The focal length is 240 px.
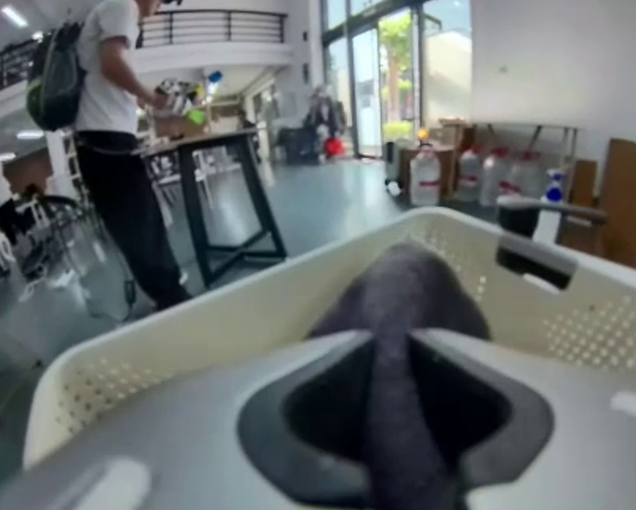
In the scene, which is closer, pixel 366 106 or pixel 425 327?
pixel 425 327

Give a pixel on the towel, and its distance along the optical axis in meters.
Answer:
(400, 283), 0.114 meters

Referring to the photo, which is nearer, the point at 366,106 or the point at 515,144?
the point at 515,144

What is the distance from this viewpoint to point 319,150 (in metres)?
4.367

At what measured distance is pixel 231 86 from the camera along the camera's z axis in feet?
14.961

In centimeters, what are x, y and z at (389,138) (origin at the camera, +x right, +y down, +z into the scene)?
(105.5, -184.3, 333.6)

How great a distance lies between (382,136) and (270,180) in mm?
1901

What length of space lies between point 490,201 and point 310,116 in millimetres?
3751

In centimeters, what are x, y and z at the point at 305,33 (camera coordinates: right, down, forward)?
(-54.1, -427.9, 362.7)

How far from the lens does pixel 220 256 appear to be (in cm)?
152.8

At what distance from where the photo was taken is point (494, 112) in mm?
1636

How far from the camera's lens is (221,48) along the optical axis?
12.267 ft

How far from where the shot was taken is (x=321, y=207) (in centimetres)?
225.5

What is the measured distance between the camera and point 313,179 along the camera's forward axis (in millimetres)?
3226

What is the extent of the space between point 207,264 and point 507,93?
2789 mm

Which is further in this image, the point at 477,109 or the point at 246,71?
the point at 246,71

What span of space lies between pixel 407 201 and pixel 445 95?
1.613 m

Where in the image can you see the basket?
(605, 324)

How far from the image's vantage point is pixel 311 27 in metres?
3.448
